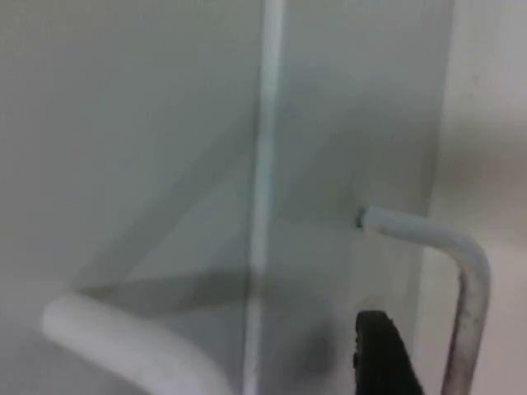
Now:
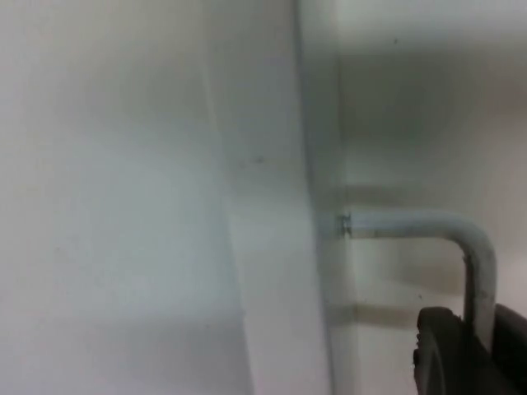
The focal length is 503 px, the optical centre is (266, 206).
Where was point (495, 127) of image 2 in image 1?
out of view
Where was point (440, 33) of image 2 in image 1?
out of view
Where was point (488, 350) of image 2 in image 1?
on the gripper
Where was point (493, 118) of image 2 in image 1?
out of view
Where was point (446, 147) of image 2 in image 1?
out of view
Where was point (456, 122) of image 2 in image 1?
out of view
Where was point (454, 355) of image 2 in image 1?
on the gripper
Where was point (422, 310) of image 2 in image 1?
on the gripper
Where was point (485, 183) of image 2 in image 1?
out of view
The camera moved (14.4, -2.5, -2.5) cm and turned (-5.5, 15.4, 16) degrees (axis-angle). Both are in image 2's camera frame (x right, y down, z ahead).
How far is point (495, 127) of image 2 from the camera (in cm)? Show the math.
In image 1: out of view, so can't triangulate
Depth ~ 11.4 cm
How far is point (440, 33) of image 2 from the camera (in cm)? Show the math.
In image 1: out of view, so can't triangulate
Depth ~ 11.2 cm
